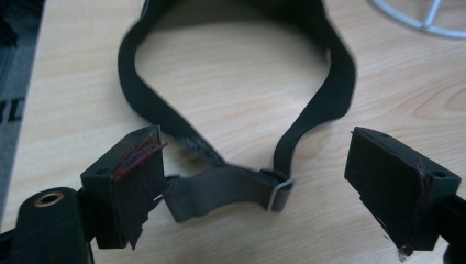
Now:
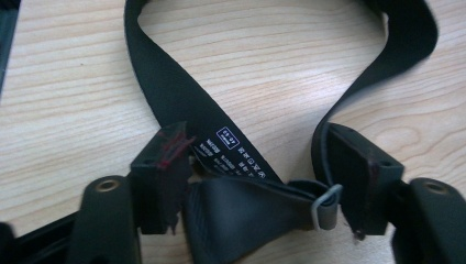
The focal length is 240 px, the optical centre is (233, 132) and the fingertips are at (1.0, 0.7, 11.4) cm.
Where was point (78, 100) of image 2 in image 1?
[85, 120]
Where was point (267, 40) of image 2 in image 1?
[237, 70]
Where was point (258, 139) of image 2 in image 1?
[230, 145]
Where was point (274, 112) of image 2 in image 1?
[243, 125]
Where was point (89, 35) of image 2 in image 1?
[94, 70]
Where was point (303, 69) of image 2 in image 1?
[266, 92]
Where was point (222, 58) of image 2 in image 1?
[201, 85]
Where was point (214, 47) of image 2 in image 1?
[195, 77]
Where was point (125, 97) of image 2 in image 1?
[123, 117]
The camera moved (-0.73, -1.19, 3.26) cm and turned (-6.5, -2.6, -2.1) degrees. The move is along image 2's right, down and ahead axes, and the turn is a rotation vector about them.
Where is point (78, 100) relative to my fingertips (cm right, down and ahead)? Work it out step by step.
In image 1: (85, 120)
Lens distortion: small
Corrected for the turn = (85, 120) rotated by (6.5, 2.6, 2.1) degrees = (99, 88)
Parallax in x = 99 - 78 = 21 px
Pixels from centre = 99 - 233 = -134 px
Depth = (focal length * move right - pixels from centre * move ahead) / parallax = (240 * (-0.73) - (-134) * 3.26) / 21 = (-175.2 - (-436.84)) / 21 = 261.64 / 21 = 12.5 cm
Right of the camera = (x - centre x) * depth / focal length = (78 - 233) * 12.5 / 240 = -8.1 cm
Down from the camera = (y - centre y) * depth / focal length = (100 - 132) * 12.5 / 240 = -1.7 cm
From the fingertips = (right, down, depth) - fingertips = (-8.1, -1.7, 12.5) - (1.0, 0.7, 11.4) = (-9.1, -2.4, 1.1) cm
Between the fingers? no
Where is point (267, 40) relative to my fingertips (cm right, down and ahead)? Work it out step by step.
In image 1: (237, 70)
Lens distortion: small
Corrected for the turn = (237, 70) rotated by (6.5, 2.6, 2.1) degrees = (251, 40)
Parallax in x = 251 - 267 = -16 px
Pixels from centre = 251 - 233 = 18 px
Depth = (focal length * move right - pixels from centre * move ahead) / parallax = (240 * (-0.73) - 18 * 3.26) / (-16) = (-175.2 - 58.68) / (-16) = -233.88 / (-16) = 14.6 cm
Right of the camera = (x - centre x) * depth / focal length = (267 - 233) * 14.6 / 240 = 2.1 cm
Down from the camera = (y - centre y) * depth / focal length = (40 - 132) * 14.6 / 240 = -5.6 cm
From the fingertips = (right, down, depth) - fingertips = (2.1, -5.6, 14.6) - (1.0, 0.7, 11.4) = (1.1, -6.3, 3.2) cm
Between the fingers? no
